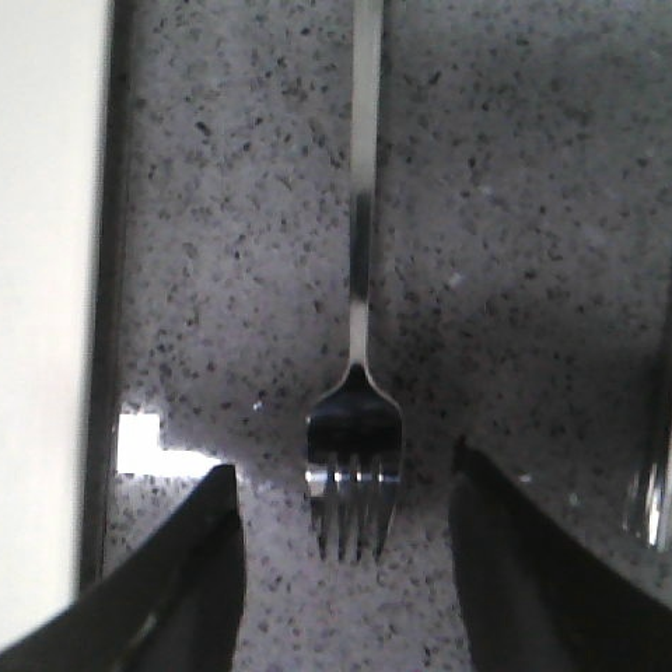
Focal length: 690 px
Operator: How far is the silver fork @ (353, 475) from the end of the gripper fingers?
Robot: 57 mm
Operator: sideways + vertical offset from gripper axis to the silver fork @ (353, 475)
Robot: right 1 mm / down 26 mm
